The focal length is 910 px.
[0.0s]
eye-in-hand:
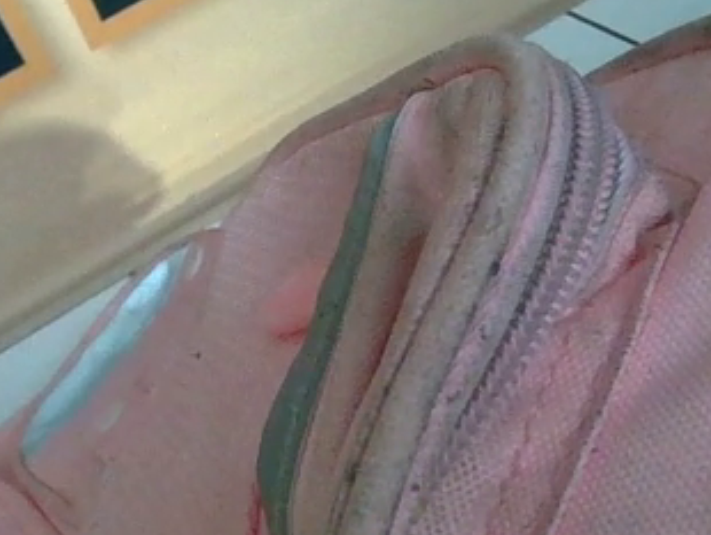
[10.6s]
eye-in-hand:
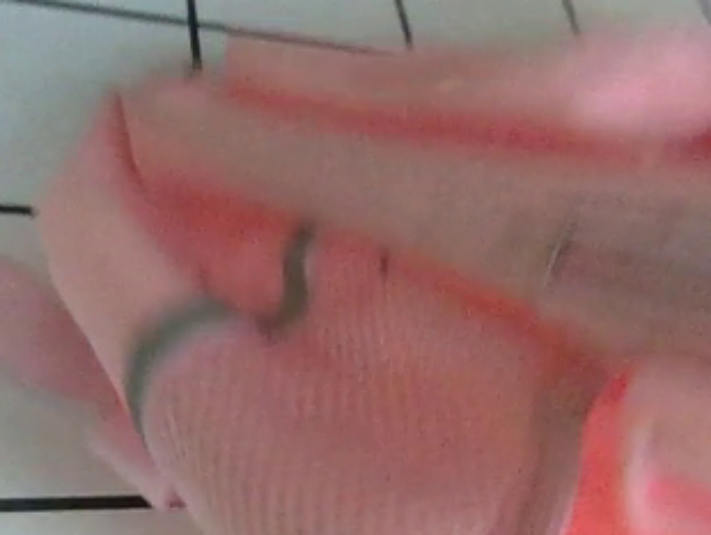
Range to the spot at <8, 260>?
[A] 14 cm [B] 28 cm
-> B
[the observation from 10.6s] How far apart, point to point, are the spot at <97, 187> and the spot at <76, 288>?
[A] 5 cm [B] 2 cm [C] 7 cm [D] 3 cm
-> D
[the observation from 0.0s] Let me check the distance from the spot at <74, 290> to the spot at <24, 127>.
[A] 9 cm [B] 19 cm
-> A
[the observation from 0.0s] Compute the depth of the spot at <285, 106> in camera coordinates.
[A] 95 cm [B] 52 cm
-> B
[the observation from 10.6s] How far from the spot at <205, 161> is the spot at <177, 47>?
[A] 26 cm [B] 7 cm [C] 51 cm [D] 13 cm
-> D
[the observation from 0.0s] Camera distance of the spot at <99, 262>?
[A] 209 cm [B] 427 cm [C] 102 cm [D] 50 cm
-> D
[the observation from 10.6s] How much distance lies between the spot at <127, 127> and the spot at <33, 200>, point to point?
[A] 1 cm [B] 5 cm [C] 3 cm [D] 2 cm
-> B
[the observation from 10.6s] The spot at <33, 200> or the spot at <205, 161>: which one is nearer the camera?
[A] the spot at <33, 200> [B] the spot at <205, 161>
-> B
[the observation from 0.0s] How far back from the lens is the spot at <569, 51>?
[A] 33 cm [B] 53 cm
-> B
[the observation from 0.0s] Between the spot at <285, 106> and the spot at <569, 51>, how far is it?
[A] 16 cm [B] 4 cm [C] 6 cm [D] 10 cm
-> A
